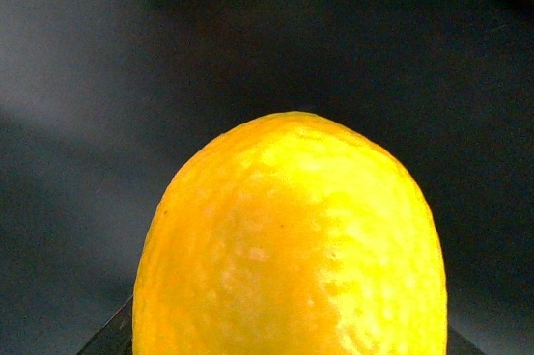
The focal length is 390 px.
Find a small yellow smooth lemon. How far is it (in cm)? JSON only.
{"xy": [290, 277], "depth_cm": 6.0}
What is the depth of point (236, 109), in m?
0.181
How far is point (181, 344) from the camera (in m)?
0.062
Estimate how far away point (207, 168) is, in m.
0.072
